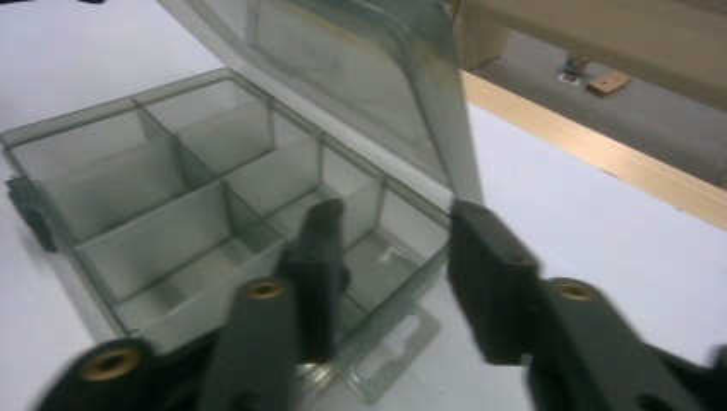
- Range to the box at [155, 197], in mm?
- Looks like 209 mm.
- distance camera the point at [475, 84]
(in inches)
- It's about 16.0 in away.
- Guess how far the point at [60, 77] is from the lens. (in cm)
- Estimated at 29.7 cm.
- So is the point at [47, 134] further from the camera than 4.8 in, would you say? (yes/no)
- yes
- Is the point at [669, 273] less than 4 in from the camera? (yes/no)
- no
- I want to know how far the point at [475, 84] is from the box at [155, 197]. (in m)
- Roughly 0.337 m in a straight line.
